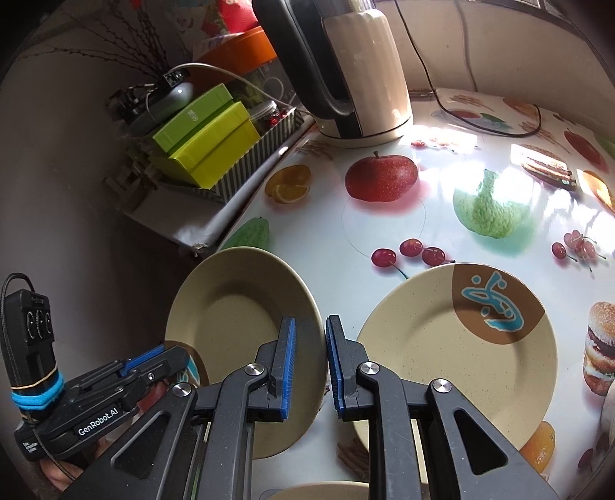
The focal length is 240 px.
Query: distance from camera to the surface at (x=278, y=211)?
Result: Approximately 270 mm
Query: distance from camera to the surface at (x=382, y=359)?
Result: Approximately 137 mm
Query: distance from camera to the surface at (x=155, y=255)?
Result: Approximately 854 mm
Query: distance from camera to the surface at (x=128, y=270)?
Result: Approximately 757 mm
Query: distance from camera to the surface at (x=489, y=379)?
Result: Approximately 103 mm
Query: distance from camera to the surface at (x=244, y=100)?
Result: Approximately 371 mm
